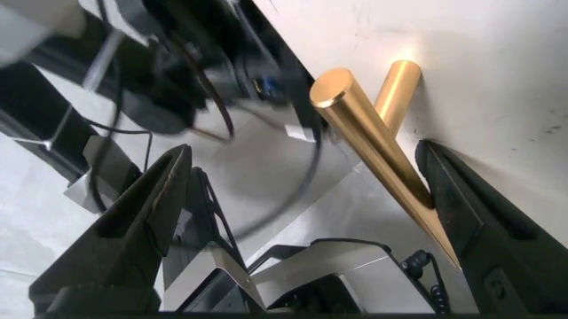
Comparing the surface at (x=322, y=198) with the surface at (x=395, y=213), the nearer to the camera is the surface at (x=395, y=213).
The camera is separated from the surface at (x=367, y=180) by 0.880 metres.
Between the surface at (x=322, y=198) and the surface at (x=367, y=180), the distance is 0.157 metres.
